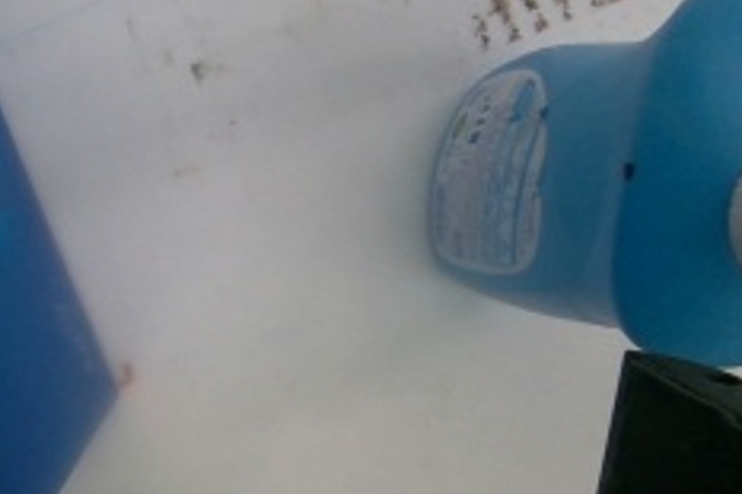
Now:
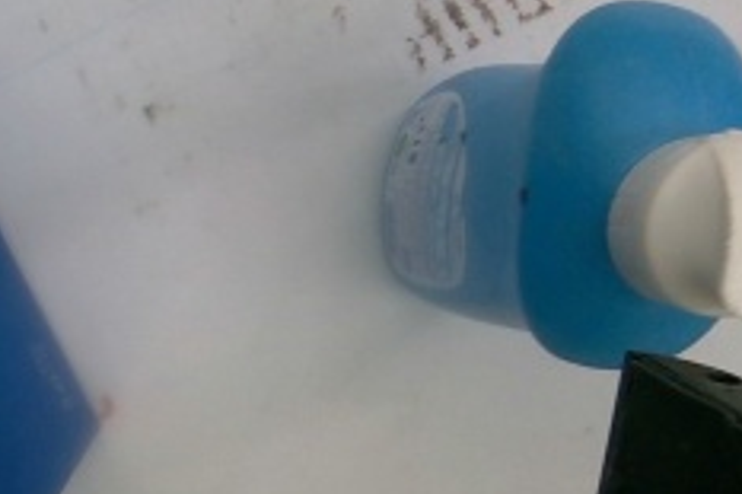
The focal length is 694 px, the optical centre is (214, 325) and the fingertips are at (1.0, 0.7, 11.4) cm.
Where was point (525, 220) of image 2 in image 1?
[628, 198]
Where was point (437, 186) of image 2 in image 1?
[505, 166]
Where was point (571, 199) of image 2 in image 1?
[687, 177]
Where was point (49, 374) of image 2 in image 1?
[72, 335]
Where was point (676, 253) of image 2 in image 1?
out of view
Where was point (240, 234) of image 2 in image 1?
[280, 206]
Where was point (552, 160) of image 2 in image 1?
[666, 135]
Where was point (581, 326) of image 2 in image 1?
[679, 317]
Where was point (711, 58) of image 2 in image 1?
out of view
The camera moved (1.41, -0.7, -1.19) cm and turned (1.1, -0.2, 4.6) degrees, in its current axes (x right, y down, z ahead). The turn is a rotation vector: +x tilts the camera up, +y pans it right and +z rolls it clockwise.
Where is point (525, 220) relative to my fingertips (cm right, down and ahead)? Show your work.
Match in image 1: (628, 198)
Lens distortion: small
Without the rotation = (628, 198) rotated by (-1.1, 0.2, -4.6) degrees = (619, 179)
Disparity in x = 619 - 525 = 94 px
Pixels from centre = 619 - 214 = 405 px
Depth = (focal length · move right - pixels from centre · move ahead) / disparity = (694 · 1.41 - 405 · (-1.19)) / 94 = (978.54 - (-481.95)) / 94 = 1460.49 / 94 = 15.5 cm
Right of the camera = (x - centre x) · depth / focal length = (525 - 214) · 15.5 / 694 = 6.9 cm
Down from the camera = (y - centre y) · depth / focal length = (220 - 325) · 15.5 / 694 = -2.3 cm
Offset = (right, down, depth) - fingertips = (6.9, -2.3, 15.5) - (1.0, 0.7, 11.4) = (5.9, -3.0, 4.1) cm
Between the fingers? no
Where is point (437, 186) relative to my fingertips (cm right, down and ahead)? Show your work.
Match in image 1: (505, 166)
Lens distortion: small
Without the rotation = (505, 166) rotated by (-1.1, 0.2, -4.6) degrees = (493, 157)
Disparity in x = 493 - 437 = 56 px
Pixels from centre = 493 - 214 = 279 px
Depth = (focal length · move right - pixels from centre · move ahead) / disparity = (694 · 1.41 - 279 · (-1.19)) / 56 = (978.54 - (-332.01)) / 56 = 1310.55 / 56 = 23.4 cm
Right of the camera = (x - centre x) · depth / focal length = (437 - 214) · 23.4 / 694 = 7.5 cm
Down from the camera = (y - centre y) · depth / focal length = (186 - 325) · 23.4 / 694 = -4.7 cm
Offset = (right, down, depth) - fingertips = (7.5, -4.7, 23.4) - (1.0, 0.7, 11.4) = (6.5, -5.4, 12.0) cm
Between the fingers? no
